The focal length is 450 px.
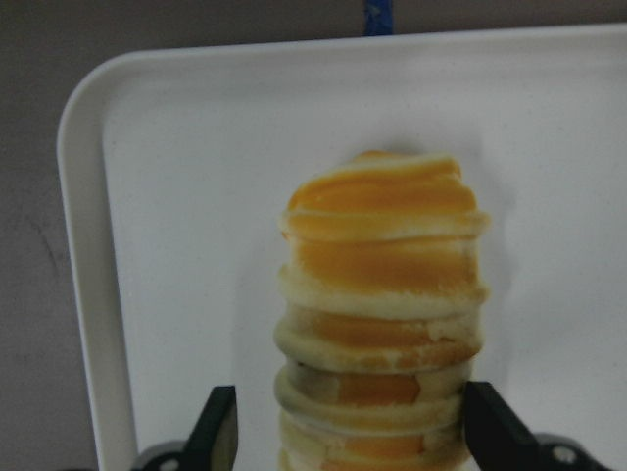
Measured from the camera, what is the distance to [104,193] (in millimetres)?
170

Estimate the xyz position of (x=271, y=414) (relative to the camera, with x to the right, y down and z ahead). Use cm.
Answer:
(-1.9, 7.3, 18.1)

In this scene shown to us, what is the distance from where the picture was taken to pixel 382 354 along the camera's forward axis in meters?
0.13

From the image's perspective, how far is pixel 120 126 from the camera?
0.544 ft

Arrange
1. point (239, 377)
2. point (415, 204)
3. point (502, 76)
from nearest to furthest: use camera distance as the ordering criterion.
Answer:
point (415, 204), point (502, 76), point (239, 377)

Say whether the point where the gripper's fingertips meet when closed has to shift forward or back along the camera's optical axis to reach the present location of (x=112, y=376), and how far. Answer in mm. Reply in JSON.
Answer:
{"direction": "forward", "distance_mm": 21}

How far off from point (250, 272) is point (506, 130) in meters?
0.10

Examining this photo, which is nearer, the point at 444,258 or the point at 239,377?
the point at 444,258

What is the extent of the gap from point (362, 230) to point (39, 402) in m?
0.16

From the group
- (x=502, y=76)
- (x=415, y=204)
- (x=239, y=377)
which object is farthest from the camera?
(x=239, y=377)

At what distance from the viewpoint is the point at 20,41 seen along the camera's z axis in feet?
0.54

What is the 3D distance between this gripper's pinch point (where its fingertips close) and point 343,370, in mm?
36

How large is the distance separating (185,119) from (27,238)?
0.268ft

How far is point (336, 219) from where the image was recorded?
0.418 ft

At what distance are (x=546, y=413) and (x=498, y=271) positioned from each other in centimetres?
6.0

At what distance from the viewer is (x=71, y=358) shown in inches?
7.36

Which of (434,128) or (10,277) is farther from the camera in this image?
(10,277)

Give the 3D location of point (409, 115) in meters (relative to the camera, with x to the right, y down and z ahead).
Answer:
(0.031, -0.040, 0.157)

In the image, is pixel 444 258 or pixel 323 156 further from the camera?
pixel 323 156

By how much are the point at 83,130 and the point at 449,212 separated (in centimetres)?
13.0

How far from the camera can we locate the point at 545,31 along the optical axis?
143 millimetres

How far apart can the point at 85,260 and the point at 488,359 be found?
155 mm

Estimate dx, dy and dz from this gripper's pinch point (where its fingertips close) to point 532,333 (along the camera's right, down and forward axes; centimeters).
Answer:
(6.8, -2.3, 0.7)

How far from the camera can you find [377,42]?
147 millimetres

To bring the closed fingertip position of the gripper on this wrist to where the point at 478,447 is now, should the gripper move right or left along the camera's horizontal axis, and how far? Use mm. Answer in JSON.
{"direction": "right", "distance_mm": 37}

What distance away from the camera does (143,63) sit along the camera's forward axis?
15.6cm

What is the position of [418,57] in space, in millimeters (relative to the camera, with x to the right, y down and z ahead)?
(33, -59, 152)
